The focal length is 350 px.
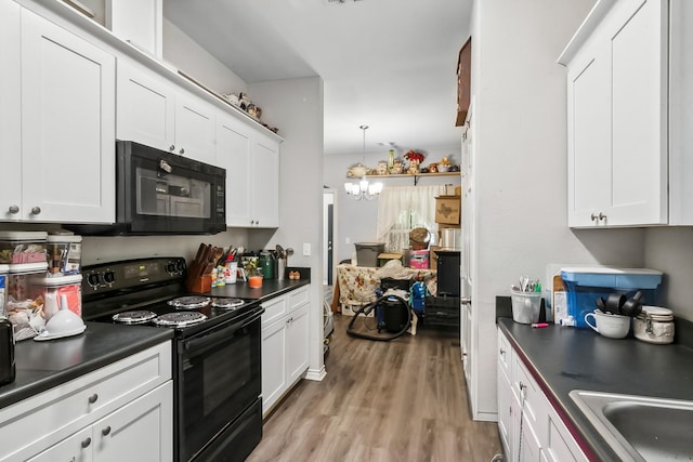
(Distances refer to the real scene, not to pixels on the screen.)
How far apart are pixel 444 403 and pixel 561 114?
2.12 meters

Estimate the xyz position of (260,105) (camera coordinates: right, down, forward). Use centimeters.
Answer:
(-81, -118, 328)

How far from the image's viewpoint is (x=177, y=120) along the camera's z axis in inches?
77.3

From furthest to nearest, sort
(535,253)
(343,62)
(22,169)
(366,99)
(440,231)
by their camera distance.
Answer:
(440,231), (366,99), (343,62), (535,253), (22,169)

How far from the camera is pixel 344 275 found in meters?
5.17

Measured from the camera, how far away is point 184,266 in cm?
238

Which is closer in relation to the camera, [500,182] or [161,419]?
[161,419]

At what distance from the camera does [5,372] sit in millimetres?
924

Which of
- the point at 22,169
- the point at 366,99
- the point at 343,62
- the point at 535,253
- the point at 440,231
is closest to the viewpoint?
the point at 22,169

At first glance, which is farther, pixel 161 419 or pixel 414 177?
pixel 414 177

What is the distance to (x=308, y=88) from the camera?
317 centimetres

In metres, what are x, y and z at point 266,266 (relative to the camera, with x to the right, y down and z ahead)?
(-0.69, 0.31, 3.02)

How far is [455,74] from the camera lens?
3217 mm

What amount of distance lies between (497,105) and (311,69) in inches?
67.4

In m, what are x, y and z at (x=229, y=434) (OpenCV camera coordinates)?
(-0.61, 1.06, 1.81)

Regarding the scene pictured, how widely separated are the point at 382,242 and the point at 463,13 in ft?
13.2

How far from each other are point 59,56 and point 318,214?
6.77 feet

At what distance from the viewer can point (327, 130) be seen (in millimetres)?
5055

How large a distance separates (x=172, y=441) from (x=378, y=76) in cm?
311

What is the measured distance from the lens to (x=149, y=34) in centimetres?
179

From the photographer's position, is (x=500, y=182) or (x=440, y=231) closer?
(x=500, y=182)

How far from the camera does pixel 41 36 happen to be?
4.12 ft

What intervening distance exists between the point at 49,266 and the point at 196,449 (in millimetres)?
1014
